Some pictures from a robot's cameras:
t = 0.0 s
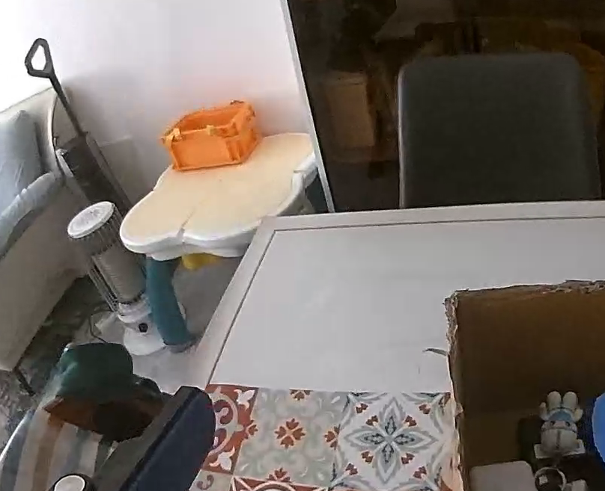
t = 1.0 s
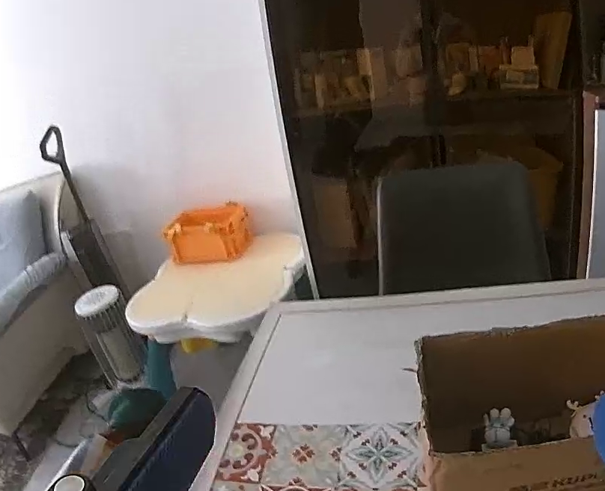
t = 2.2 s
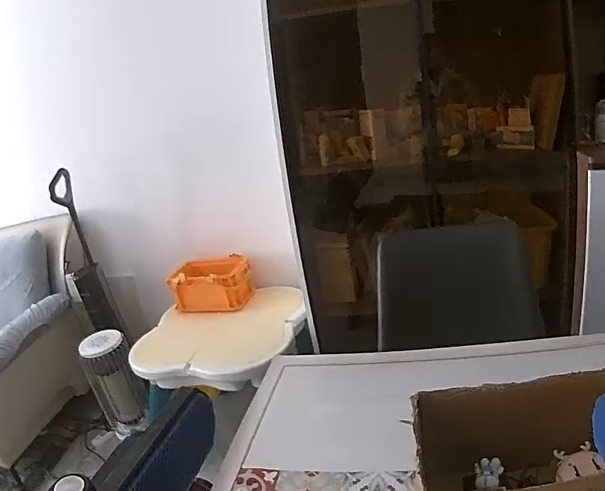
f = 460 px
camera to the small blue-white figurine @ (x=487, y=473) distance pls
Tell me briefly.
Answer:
Maybe 1.4 ft.
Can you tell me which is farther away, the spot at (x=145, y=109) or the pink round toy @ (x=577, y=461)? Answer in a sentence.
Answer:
The spot at (x=145, y=109) is farther.
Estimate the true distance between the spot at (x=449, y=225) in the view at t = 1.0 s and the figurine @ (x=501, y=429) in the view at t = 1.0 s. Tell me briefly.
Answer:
About 2.2 ft apart.
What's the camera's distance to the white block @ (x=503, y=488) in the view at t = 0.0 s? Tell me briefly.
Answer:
Looks like 0.8 ft.
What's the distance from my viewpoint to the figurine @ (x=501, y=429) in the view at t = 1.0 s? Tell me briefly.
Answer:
1.3 ft or so.
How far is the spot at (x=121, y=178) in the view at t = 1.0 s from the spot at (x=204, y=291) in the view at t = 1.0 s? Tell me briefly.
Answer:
About 2.5 ft apart.
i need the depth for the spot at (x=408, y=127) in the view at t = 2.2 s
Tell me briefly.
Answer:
Roughly 4.1 ft.
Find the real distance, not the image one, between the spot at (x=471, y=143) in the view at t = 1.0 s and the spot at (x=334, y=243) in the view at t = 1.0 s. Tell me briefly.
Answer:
1.8 ft
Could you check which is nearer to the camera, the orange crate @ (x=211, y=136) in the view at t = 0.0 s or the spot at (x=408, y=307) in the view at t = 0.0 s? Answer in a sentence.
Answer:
I'd say the spot at (x=408, y=307) in the view at t = 0.0 s.
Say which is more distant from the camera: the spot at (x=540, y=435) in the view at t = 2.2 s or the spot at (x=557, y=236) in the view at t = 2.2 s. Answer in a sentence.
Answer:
The spot at (x=557, y=236) in the view at t = 2.2 s is the farther one.
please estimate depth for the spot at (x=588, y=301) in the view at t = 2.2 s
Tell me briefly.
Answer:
Maybe 3.7 ft.
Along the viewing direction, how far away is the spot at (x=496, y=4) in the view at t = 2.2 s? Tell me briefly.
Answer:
Depth: 3.5 ft.
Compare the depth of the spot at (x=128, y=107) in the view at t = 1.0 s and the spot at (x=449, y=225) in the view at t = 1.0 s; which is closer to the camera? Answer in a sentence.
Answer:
The spot at (x=449, y=225) in the view at t = 1.0 s is closer to the camera.
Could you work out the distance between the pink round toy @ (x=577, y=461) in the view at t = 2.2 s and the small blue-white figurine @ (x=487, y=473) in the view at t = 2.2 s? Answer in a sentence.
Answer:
It's about 0.4 ft.
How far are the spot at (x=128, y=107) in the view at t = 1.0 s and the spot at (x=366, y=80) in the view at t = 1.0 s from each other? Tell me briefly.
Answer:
Looks like 3.5 ft.
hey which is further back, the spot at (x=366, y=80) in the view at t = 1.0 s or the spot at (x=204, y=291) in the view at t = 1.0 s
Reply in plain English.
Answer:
The spot at (x=204, y=291) in the view at t = 1.0 s, I'd say.
